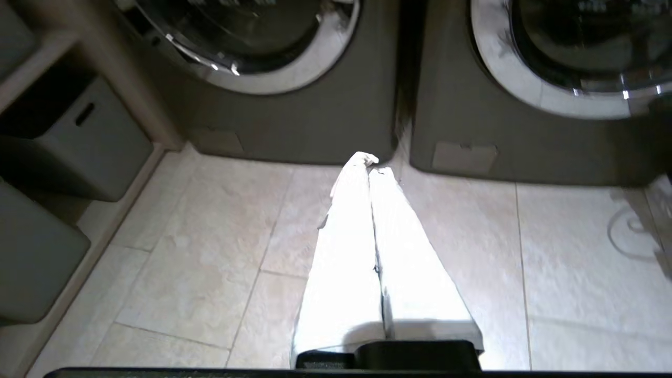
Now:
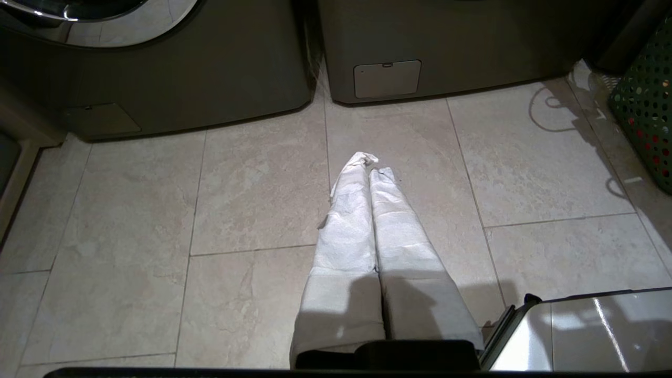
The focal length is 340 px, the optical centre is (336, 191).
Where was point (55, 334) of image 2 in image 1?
[143, 305]
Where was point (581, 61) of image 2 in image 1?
[664, 176]
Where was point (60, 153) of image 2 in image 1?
[177, 158]
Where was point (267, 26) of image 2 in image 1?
[371, 99]
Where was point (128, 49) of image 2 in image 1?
[258, 96]
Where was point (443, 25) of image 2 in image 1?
[525, 125]
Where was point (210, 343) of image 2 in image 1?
[260, 350]
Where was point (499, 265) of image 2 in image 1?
[535, 356]
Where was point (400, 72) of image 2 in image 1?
[477, 154]
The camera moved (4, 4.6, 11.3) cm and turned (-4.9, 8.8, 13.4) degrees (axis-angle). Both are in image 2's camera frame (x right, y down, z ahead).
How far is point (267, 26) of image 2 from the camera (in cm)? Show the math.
Match in image 1: (371, 99)
Lens distortion: small
Without the rotation = (371, 99) rotated by (4.9, -8.8, -13.4) degrees = (293, 67)
Disparity in y = 67 − 26 = 41 px
Pixels from centre = 67 − 191 = -124 px
Depth = (focal length × move down − pixels from centre × move ahead) / disparity = (340 × 4.6 − (-124) × 11.3) / 41 = (1564 − (-1401.2)) / 41 = 2965.2 / 41 = 72.3 cm
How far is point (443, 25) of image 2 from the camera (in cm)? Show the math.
Match in image 1: (525, 125)
Lens distortion: small
Without the rotation = (525, 125) rotated by (4.9, -8.8, -13.4) degrees = (443, 65)
Disparity in y = 65 − 25 = 40 px
Pixels from centre = 65 − 191 = -126 px
Depth = (focal length × move down − pixels from centre × move ahead) / disparity = (340 × 4.6 − (-126) × 11.3) / 40 = (1564 − (-1423.8)) / 40 = 2987.8 / 40 = 74.7 cm
